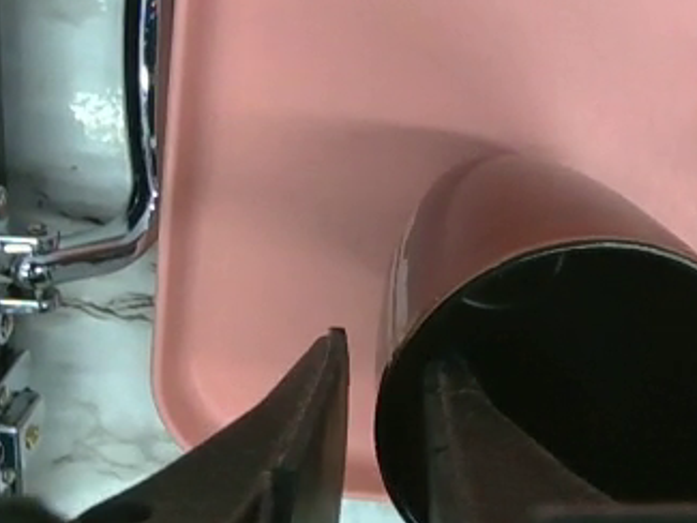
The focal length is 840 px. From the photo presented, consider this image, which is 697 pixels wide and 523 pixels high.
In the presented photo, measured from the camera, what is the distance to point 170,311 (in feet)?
0.71

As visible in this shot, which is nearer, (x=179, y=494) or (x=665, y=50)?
(x=179, y=494)

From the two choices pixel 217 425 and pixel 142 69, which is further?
pixel 217 425

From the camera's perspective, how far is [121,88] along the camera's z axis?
0.656 ft

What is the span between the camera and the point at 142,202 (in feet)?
0.66

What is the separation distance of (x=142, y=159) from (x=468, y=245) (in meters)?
0.09

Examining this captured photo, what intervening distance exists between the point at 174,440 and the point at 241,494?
0.17 metres

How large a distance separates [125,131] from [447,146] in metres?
0.08

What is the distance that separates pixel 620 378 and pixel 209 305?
0.11 m

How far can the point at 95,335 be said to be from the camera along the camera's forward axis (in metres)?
0.23

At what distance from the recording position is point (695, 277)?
0.430 feet

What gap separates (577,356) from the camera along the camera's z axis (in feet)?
0.61

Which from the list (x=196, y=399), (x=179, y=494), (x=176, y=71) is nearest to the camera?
(x=179, y=494)

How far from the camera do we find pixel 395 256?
20.8 cm

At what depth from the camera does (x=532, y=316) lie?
0.21 meters

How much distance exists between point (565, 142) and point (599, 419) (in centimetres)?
7.1

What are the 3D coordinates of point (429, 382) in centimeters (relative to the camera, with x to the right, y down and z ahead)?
(1.2, 1.7, 12.0)

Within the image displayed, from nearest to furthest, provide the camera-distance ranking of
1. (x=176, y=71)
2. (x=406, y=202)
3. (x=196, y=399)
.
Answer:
1. (x=176, y=71)
2. (x=406, y=202)
3. (x=196, y=399)

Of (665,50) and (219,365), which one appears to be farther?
(219,365)

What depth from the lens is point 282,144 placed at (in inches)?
8.04

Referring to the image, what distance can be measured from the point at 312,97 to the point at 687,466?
0.12 metres

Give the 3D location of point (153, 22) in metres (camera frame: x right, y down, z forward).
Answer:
(-0.042, -0.052, 0.186)

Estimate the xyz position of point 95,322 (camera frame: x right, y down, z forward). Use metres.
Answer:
(-0.066, 0.016, 0.227)
